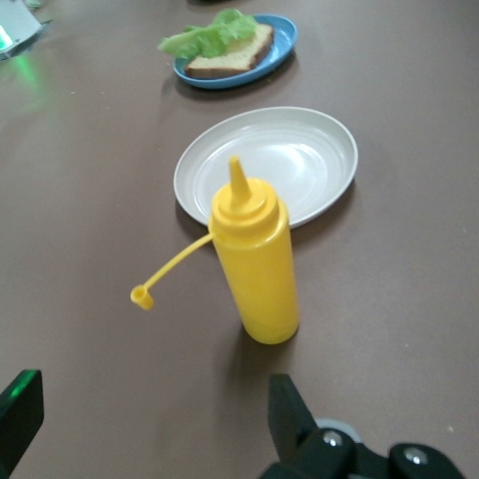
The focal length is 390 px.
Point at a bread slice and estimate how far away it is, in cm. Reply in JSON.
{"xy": [243, 54], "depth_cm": 58.4}
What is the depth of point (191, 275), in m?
0.385
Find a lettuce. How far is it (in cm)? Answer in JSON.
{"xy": [208, 40], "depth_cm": 60.9}
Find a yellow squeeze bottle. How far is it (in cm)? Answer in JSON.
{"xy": [249, 235], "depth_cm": 21.0}
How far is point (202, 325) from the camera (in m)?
0.345
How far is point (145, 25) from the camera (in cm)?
84.1
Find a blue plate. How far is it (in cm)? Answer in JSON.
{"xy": [285, 32], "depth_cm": 60.3}
